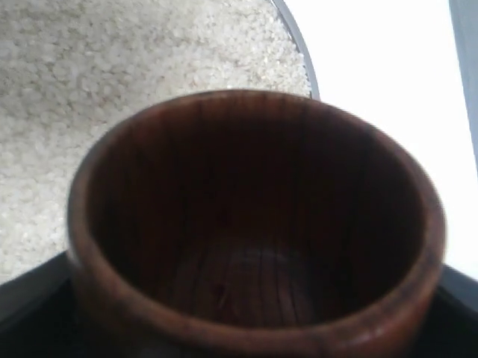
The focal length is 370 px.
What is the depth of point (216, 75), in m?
0.217
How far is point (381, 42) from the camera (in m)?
0.307
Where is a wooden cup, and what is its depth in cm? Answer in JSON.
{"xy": [254, 223], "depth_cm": 12.4}
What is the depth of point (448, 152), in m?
0.351
